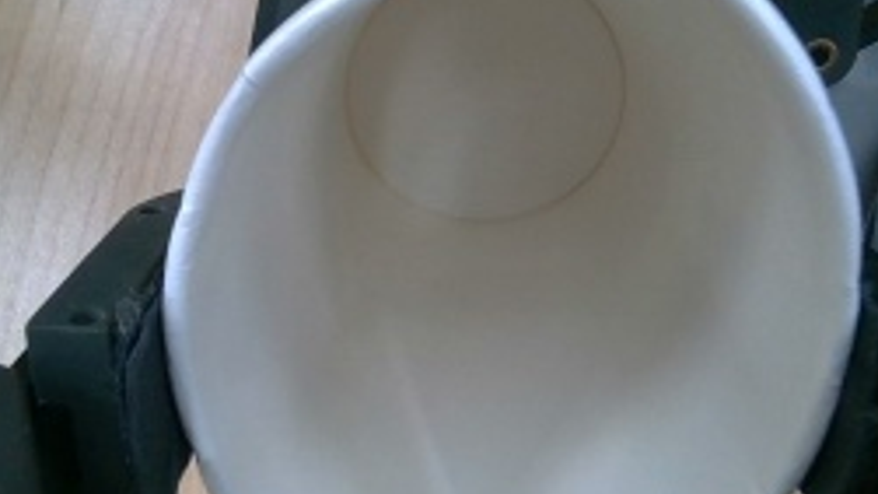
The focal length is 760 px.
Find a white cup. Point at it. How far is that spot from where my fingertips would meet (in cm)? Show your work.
Where the fingertips would meet: at (453, 271), depth ≈ 11.2 cm
White cup: at (512, 289), depth ≈ 11.4 cm
Ahead = object depth − fingertip depth = 11.4 − 11.2 = 0.2 cm
Right of the fingertips ≈ 0.9 cm
Down from the fingertips ≈ 0.3 cm
Distance = √(ahead² + right² + down²) = √(0.2² + 0.9² + 0.3²) = 1.0 cm
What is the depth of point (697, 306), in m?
0.09
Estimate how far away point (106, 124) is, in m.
0.18
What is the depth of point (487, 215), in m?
0.13
